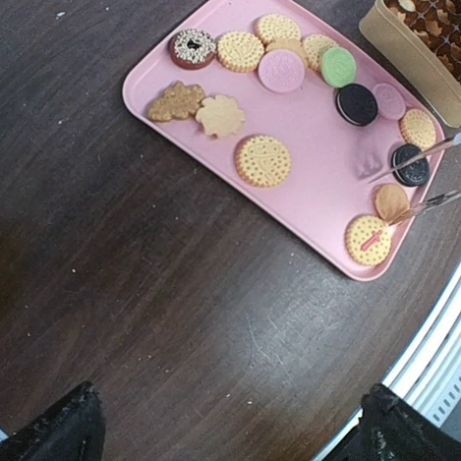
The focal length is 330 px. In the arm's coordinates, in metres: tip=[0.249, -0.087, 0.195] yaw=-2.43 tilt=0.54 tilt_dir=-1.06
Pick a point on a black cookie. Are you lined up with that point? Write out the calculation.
Black cookie: pixel (356, 104)
Going straight down, the gripper lands at: (206, 318)
Error right in the image ≈ 0.148 m
Error up in the image ≈ 0.208 m
Image right, in the arm's axes = (cos(yaw), sin(yaw)) = (cos(-2.43), sin(-2.43)) = (-0.757, -0.653)
Image up, in the arm's axes = (-sin(yaw), cos(yaw)) = (0.653, -0.757)
Move = error right · image right + error up · image up = 0.148 · (-0.757, -0.653) + 0.208 · (0.653, -0.757) = (0.024, -0.254) m
Target = tip + move = (0.249, -0.087) + (0.024, -0.254) = (0.273, -0.341) m
Distance to move = √(0.024² + (-0.254)²) = 0.255 m
Lined up (within 0.02 m)? 0.255 ≥ 0.02, so no
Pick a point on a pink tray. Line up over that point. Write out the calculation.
Pink tray: pixel (325, 193)
Going straight down, the gripper lands at: (206, 318)
Error right in the image ≈ 0.111 m
Error up in the image ≈ 0.115 m
Image right, in the arm's axes = (cos(yaw), sin(yaw)) = (cos(-2.43), sin(-2.43)) = (-0.757, -0.653)
Image up, in the arm's axes = (-sin(yaw), cos(yaw)) = (0.653, -0.757)
Move = error right · image right + error up · image up = 0.111 · (-0.757, -0.653) + 0.115 · (0.653, -0.757) = (-0.009, -0.160) m
Target = tip + move = (0.249, -0.087) + (-0.009, -0.160) = (0.240, -0.247) m
Distance to move = √((-0.009)² + (-0.160)²) = 0.160 m
Already lined up (within 0.02 m)? 0.160 ≥ 0.02, so no
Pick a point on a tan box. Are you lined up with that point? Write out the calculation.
Tan box: pixel (441, 43)
Going straight down, the gripper lands at: (206, 318)
Error right in the image ≈ 0.267 m
Error up in the image ≈ 0.302 m
Image right, in the arm's axes = (cos(yaw), sin(yaw)) = (cos(-2.43), sin(-2.43)) = (-0.757, -0.653)
Image up, in the arm's axes = (-sin(yaw), cos(yaw)) = (0.653, -0.757)
Move = error right · image right + error up · image up = 0.267 · (-0.757, -0.653) + 0.302 · (0.653, -0.757) = (-0.005, -0.403) m
Target = tip + move = (0.249, -0.087) + (-0.005, -0.403) = (0.244, -0.490) m
Distance to move = √((-0.005)² + (-0.403)²) = 0.403 m
Lined up (within 0.02 m)? 0.403 ≥ 0.02, so no
